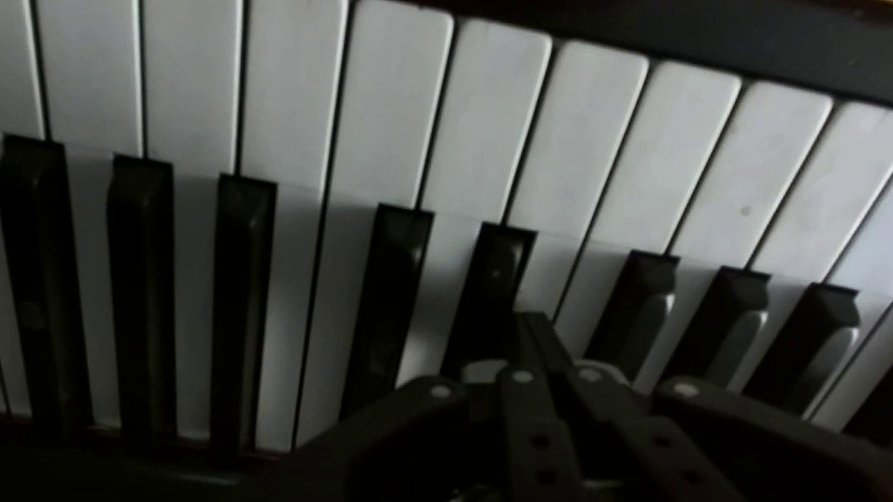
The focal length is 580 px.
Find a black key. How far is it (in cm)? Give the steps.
Pixel: (492, 276)
Opposite edges: (461, 296), (512, 310)
Span in pixels = sqrt((512 - 461)^2 + (310 - 296)^2) = 53 px
Physical span: about 1.5 cm
Depth = focal length * physical span / span in pixels = 580 * 1.5 / 53 = 16.4 cm
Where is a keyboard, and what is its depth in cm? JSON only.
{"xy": [397, 104], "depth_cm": 13.9}
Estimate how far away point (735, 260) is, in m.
0.155
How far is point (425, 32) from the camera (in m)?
0.132
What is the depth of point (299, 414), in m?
0.185
